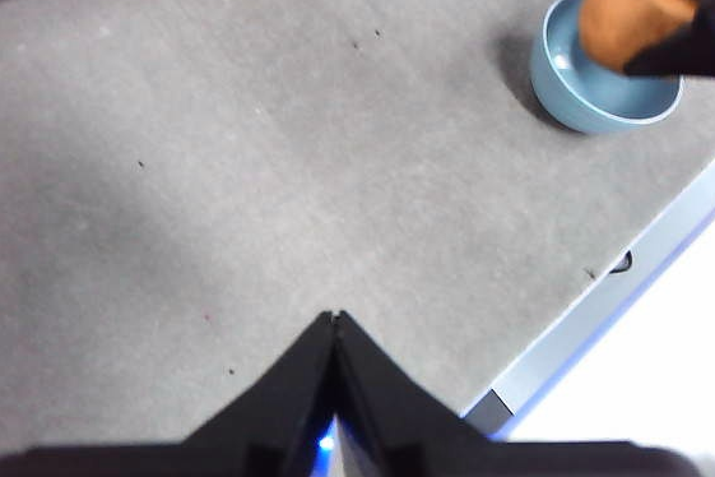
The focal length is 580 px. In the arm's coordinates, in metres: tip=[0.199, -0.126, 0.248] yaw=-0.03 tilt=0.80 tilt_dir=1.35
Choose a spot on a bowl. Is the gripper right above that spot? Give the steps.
Bowl: pixel (579, 100)
Going straight down, the gripper lands at: (257, 433)
Offset right in the picture: about 0.221 m
Offset up in the picture: about 0.231 m
Picture right, in the arm's axes = (cos(yaw), sin(yaw)) = (cos(-0.03), sin(-0.03)) = (1.000, -0.030)
Picture up, in the arm's axes = (-sin(yaw), cos(yaw)) = (0.030, 1.000)
Move = offset right * picture right + offset up * picture up = 0.221 * (1.000, -0.030) + 0.231 * (0.030, 1.000) = (0.228, 0.224) m
New position = tip + move = (0.199, -0.126) + (0.228, 0.224) = (0.427, 0.098) m
Length of the move = sqrt(0.228^2 + 0.224^2) = 0.320 m
Lined up (within 0.02 m)? 0.320 >= 0.02, so no
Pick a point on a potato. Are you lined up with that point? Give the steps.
Potato: pixel (626, 19)
Going straight down, the gripper lands at: (257, 433)
Offset right in the picture: about 0.195 m
Offset up in the picture: about 0.223 m
Picture right, in the arm's axes = (cos(yaw), sin(yaw)) = (cos(-0.03), sin(-0.03)) = (1.000, -0.030)
Picture up, in the arm's axes = (-sin(yaw), cos(yaw)) = (0.030, 1.000)
Move = offset right * picture right + offset up * picture up = 0.195 * (1.000, -0.030) + 0.223 * (0.030, 1.000) = (0.202, 0.217) m
New position = tip + move = (0.199, -0.126) + (0.202, 0.217) = (0.401, 0.091) m
Length of the move = sqrt(0.202^2 + 0.217^2) = 0.296 m
Lined up (within 0.02 m)? 0.296 >= 0.02, so no
